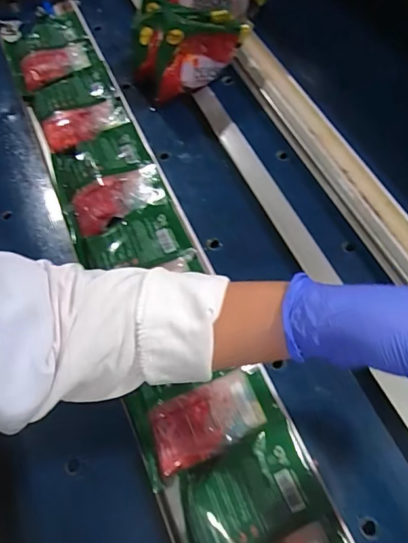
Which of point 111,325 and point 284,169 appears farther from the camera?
point 284,169

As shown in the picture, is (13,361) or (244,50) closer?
(13,361)

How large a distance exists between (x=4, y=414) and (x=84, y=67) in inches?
22.05

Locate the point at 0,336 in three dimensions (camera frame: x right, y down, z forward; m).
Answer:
(-0.119, 0.038, 0.263)

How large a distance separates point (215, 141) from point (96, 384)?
40.7cm

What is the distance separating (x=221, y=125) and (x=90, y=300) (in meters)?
0.399

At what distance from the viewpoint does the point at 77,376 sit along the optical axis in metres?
0.292

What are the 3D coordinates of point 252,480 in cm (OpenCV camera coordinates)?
(4.2, 17.9, 37.9)

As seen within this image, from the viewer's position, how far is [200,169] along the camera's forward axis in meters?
0.580

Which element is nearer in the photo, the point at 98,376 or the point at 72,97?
the point at 98,376

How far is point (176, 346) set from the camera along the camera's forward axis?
27.9cm

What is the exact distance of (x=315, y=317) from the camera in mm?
257

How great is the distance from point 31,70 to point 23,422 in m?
0.570

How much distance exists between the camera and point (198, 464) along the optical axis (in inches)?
15.76

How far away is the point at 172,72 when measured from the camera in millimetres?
595

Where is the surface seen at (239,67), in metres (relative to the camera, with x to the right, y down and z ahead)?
(0.053, -0.306, 0.640)

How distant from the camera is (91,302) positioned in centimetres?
28.7

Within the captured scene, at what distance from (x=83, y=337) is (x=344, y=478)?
11.20 inches

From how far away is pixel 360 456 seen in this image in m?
0.415

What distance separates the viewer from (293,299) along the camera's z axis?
264 mm

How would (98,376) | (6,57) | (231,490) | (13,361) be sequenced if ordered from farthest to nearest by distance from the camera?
1. (6,57)
2. (231,490)
3. (98,376)
4. (13,361)

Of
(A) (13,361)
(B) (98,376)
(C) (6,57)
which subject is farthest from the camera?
(C) (6,57)

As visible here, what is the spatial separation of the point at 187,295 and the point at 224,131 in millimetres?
384
